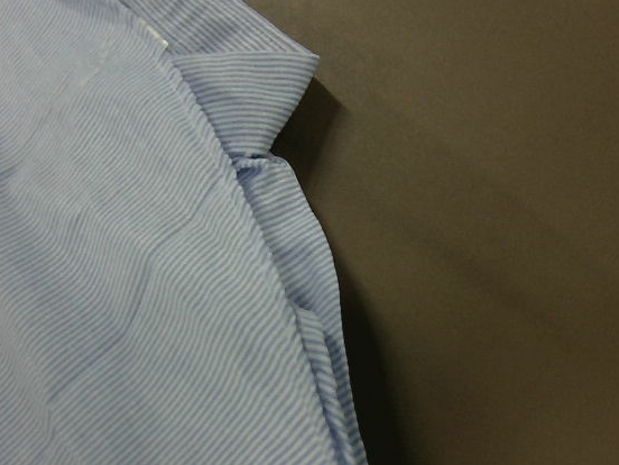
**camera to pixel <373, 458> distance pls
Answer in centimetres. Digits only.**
19.7

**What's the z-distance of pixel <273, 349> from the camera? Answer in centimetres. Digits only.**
18.1

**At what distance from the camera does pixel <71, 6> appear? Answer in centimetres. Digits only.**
25.5

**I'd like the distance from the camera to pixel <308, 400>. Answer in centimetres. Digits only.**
16.9

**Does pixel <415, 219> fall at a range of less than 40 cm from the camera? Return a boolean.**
True

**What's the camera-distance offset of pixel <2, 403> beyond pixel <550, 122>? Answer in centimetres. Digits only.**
3.4

